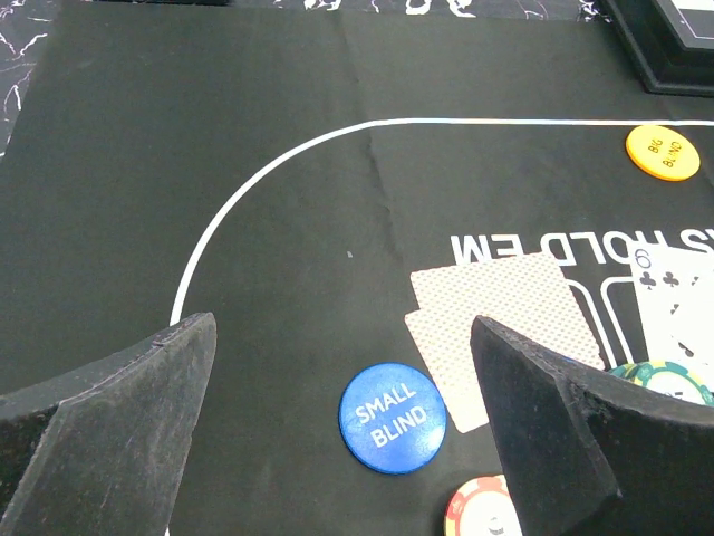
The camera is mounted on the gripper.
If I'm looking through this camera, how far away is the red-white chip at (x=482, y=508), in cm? It's 17.4 centimeters away.
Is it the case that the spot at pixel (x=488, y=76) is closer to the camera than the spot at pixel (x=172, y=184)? no
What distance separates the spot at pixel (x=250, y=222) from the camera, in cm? 24.6 centimeters or so.
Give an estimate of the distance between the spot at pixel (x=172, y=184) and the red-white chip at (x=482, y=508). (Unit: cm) About 22.8 centimeters, straight-line.
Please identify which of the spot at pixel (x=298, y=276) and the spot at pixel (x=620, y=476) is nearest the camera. The spot at pixel (x=620, y=476).
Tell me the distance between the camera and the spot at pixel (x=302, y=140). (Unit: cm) Roughly 28.0 centimeters from the viewpoint.
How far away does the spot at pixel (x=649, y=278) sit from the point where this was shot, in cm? It's 25.0 centimeters away.
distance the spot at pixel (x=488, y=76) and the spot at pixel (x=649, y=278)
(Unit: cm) ~18.2 centimeters
